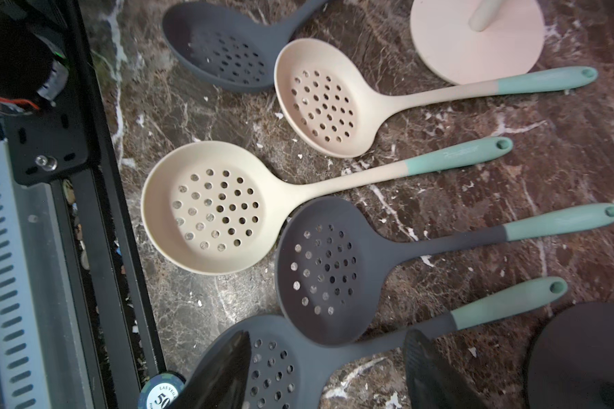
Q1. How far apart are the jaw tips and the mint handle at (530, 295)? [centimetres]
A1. The gap is 20.4 centimeters.

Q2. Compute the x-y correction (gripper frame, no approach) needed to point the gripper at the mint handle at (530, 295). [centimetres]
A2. It's 17.5 centimeters right and 6.2 centimeters down in the gripper's frame.

